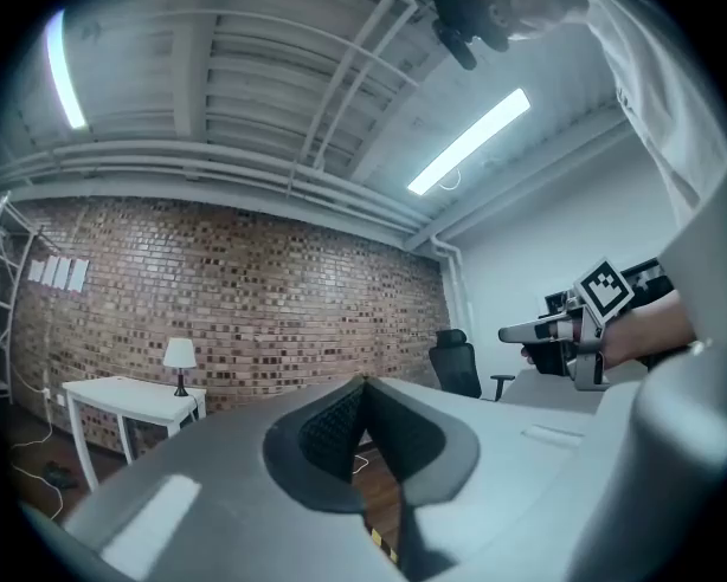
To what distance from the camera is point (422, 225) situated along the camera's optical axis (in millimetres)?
2298

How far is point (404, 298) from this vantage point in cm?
226.0

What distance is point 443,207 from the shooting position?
249.2 centimetres

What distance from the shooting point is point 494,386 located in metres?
1.857

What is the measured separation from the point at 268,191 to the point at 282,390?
1.998 meters

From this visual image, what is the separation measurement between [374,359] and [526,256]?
219.2cm

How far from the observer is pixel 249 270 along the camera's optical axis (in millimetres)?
1407

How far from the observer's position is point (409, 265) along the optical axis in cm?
250.9

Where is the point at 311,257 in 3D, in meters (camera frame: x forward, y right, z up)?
(1.760, -0.523, 0.343)

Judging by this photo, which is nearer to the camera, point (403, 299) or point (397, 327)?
point (397, 327)

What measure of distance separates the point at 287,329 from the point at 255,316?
0.944ft

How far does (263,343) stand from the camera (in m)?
1.314

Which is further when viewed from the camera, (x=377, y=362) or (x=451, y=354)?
(x=377, y=362)

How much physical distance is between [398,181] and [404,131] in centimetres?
87.5

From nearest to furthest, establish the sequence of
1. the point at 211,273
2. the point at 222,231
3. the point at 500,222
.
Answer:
the point at 211,273
the point at 222,231
the point at 500,222

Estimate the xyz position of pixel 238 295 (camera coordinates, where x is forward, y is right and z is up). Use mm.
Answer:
(1309, -1032, -37)

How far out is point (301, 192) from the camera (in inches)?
64.98

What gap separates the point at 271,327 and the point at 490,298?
100.31 inches

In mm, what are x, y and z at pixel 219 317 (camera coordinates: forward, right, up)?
(1185, -1133, -214)

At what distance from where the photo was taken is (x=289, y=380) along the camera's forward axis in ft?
4.366

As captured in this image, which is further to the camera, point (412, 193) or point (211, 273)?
point (412, 193)

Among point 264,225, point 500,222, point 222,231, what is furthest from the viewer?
point 500,222

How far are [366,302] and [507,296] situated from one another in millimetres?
1773
